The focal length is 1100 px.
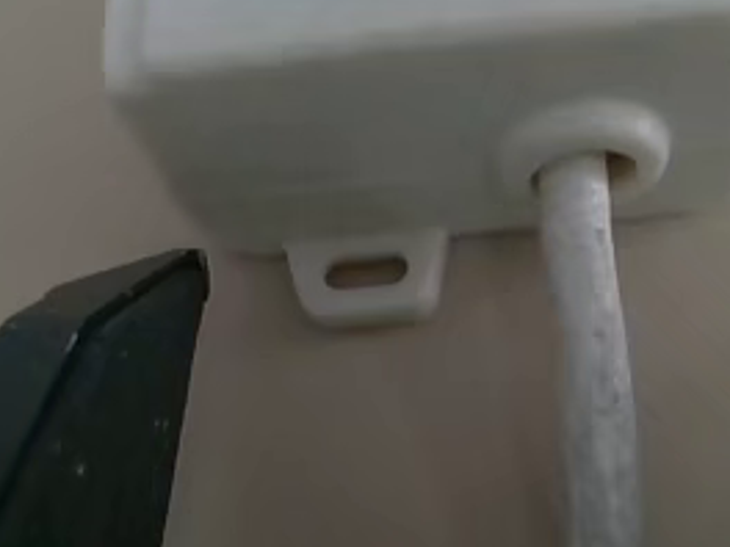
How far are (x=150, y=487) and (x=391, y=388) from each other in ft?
0.09

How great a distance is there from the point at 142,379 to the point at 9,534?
0.078 ft

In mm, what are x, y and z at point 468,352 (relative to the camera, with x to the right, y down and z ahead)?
(10, 7, 105)

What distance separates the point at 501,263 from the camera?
4.24 inches

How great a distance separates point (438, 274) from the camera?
104mm

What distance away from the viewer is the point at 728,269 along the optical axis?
0.10 m

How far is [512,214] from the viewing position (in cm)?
10.0

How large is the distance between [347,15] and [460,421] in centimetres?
4.0

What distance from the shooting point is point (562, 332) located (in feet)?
0.29

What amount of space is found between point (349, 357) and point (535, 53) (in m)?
0.04

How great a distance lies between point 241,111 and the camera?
0.284 ft

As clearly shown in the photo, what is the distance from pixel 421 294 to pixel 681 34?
0.04 m

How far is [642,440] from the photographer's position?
0.10 m

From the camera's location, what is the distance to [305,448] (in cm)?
10.3

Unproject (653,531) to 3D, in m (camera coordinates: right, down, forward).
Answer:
(0.025, 0.022, 0.093)

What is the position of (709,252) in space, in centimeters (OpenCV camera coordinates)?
(3.3, -0.2, 10.3)

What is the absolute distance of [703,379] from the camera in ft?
0.32

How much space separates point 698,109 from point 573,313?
0.02 m
